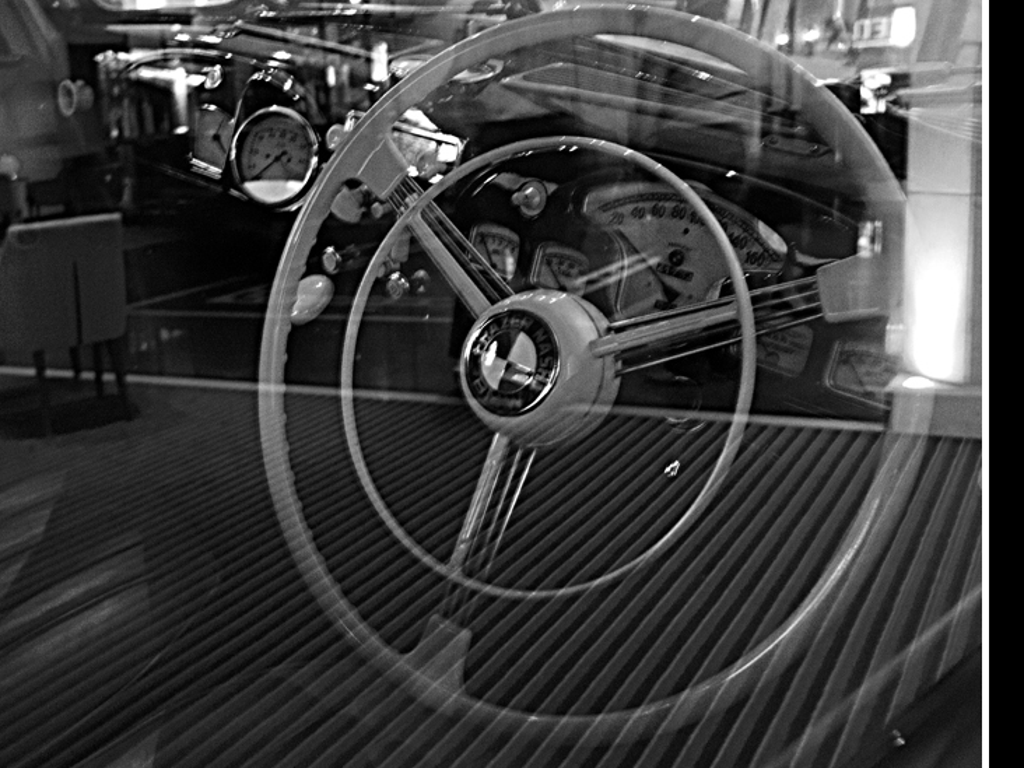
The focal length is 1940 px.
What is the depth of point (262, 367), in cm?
122.4
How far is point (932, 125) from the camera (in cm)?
115.8
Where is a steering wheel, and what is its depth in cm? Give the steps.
Pixel: (537, 361)
Opposite edges: (484, 718), (598, 6)
Size in pixels = √((598 - 484)² + (718 - 6)²) = 721 px
Actual size ≈ 44.6 cm
Depth = focal length · actual size / size in pixels = 1940 · 44.6 / 721 = 120.0 cm
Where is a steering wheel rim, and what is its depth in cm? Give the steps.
Pixel: (360, 160)
Opposite edges: (473, 718), (609, 6)
Size in pixels = √((609 - 473)² + (718 - 6)²) = 725 px
Actual size ≈ 45.1 cm
Depth = focal length · actual size / size in pixels = 1940 · 45.1 / 725 = 120.7 cm
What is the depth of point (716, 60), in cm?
115.3
